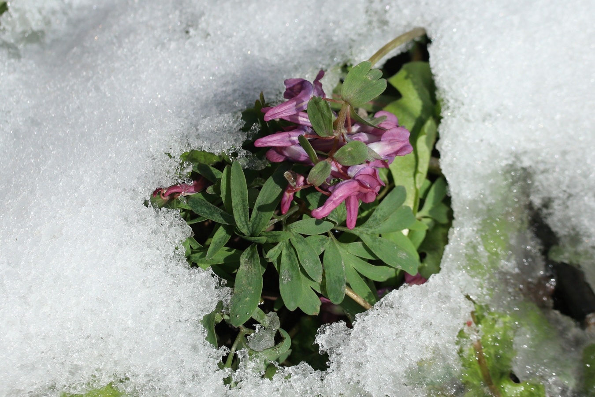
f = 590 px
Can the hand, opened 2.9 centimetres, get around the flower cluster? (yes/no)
No.
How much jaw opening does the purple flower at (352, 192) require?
For the purple flower at (352, 192), the width is 1 centimetre.
